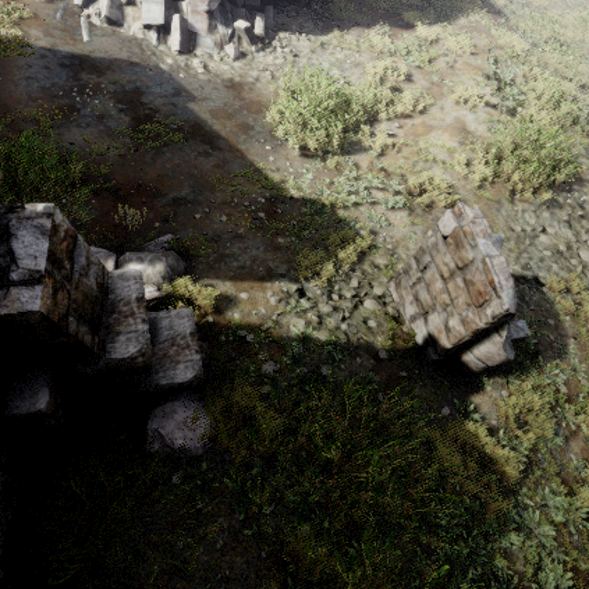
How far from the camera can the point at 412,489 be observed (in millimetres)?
4728

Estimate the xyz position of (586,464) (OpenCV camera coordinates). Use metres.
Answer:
(3.34, 1.91, 5.09)

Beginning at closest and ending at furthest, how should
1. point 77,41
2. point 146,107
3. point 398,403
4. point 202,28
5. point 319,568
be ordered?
1. point 319,568
2. point 398,403
3. point 146,107
4. point 77,41
5. point 202,28

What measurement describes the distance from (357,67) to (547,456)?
906 cm

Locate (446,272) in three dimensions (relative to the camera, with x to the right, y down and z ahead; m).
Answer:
(1.81, -0.28, 5.16)

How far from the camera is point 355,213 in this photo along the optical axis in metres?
7.50

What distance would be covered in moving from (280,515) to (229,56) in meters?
9.04

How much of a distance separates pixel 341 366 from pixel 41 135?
5809mm

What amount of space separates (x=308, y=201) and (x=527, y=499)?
16.7 feet

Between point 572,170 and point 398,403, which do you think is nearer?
point 398,403

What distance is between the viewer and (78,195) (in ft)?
20.6

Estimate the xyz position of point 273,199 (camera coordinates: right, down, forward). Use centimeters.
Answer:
(-33, -157, 719)

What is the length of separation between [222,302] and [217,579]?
2.93 meters

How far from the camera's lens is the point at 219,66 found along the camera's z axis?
30.3 ft

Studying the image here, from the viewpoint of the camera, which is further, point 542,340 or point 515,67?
point 515,67

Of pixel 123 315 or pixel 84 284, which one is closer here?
pixel 84 284

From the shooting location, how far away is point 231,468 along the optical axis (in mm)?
4597

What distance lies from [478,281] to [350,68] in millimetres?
7734

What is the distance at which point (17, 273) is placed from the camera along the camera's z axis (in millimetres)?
2739

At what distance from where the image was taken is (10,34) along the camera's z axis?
8.00 m

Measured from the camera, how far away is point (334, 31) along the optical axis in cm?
1108

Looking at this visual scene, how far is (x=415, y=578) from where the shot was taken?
14.1ft

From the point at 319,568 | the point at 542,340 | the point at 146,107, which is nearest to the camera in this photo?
the point at 319,568
